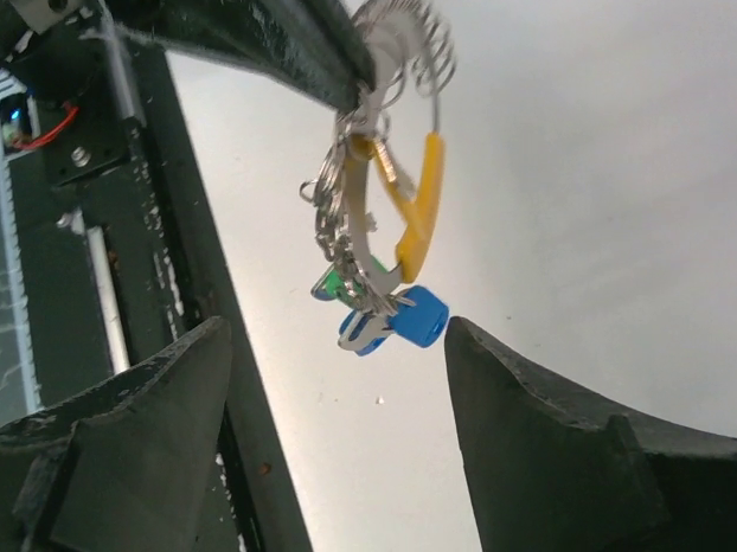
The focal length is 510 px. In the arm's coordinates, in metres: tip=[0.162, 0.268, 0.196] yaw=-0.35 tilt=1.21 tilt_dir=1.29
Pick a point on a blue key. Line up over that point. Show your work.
Blue key: at (421, 318)
Where the gripper would land: (356, 345)
Gap right in the picture ≈ 0.024 m
Gap up in the picture ≈ 0.007 m
Picture right, in the arm's axes = (cos(yaw), sin(yaw)) = (cos(-0.35), sin(-0.35)) = (0.939, -0.343)
Picture up, in the arm's axes = (-sin(yaw), cos(yaw)) = (0.343, 0.939)
Move = gap right × picture right + gap up × picture up = 0.024 × (0.939, -0.343) + 0.007 × (0.343, 0.939) = (0.025, -0.002) m
Target = tip + move = (0.162, 0.268) + (0.025, -0.002) = (0.187, 0.266) m
Distance to move = √(0.025² + (-0.002)²) = 0.025 m
Already lined up (within 0.02 m)? 0.025 ≥ 0.02, so no
